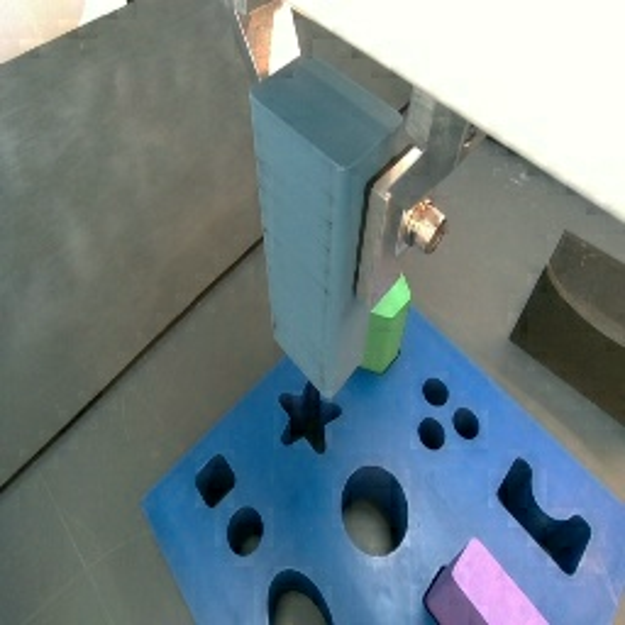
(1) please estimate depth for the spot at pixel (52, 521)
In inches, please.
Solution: 11.5
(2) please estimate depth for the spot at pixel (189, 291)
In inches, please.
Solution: 15.1
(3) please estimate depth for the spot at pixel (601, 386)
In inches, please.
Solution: 12.6
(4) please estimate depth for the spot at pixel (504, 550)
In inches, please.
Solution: 9.1
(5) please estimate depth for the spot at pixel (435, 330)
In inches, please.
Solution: 12.2
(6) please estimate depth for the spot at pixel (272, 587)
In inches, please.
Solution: 9.1
